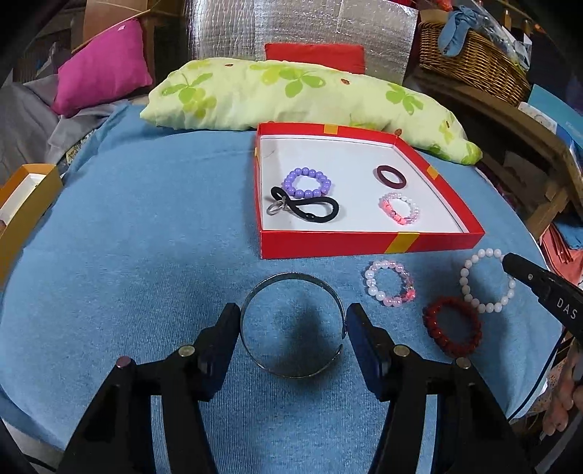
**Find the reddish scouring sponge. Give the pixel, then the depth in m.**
I can't see the reddish scouring sponge here.

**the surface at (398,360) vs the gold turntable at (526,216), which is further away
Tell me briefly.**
I'd need a view that shows the gold turntable, and this one doesn't.

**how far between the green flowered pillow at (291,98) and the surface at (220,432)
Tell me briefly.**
It's about 0.459 meters.

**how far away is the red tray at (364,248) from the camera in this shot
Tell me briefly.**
It's 0.186 meters away.

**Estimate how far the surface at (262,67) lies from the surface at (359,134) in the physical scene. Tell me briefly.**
Around 0.238 meters.

